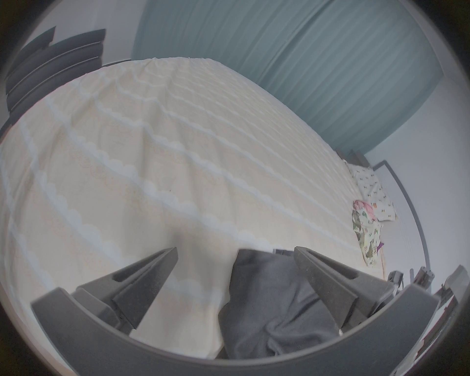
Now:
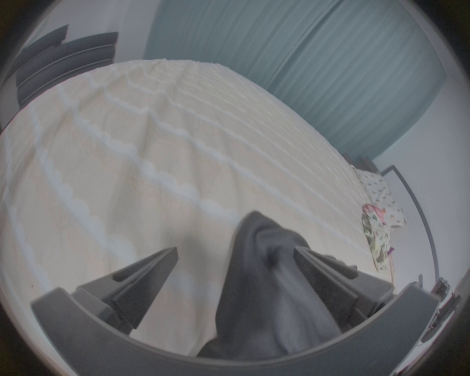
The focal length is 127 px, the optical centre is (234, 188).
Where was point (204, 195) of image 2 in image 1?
[203, 210]
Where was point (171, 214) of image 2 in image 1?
[176, 231]
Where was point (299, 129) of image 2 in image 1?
[291, 127]
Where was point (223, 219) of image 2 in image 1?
[221, 231]
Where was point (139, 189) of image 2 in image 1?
[144, 211]
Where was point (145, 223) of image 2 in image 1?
[155, 242]
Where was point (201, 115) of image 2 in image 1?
[195, 123]
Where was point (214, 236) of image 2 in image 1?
[214, 246]
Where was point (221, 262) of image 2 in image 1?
[221, 268]
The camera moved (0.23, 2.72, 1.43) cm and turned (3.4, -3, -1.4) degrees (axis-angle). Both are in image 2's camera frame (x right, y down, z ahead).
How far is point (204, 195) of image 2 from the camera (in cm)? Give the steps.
Same point in image 1: (203, 210)
Lens distortion: small
With the camera's turn undone = (203, 210) rotated by (-3.4, 3, 1.4) degrees = (209, 217)
Disparity in y = 217 - 195 = 22 px
Pixels from centre = 217 - 188 = 29 px
Depth = (focal length * move down - pixels from centre * move ahead) / disparity = (127 * 2.72 - 29 * 1.43) / 22 = (345.44 - 41.47) / 22 = 303.97 / 22 = 13.8 cm
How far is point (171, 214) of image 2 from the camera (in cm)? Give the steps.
Same point in image 1: (176, 231)
Lens distortion: too large to triangulate
Depth by eye ~ 10.9 cm
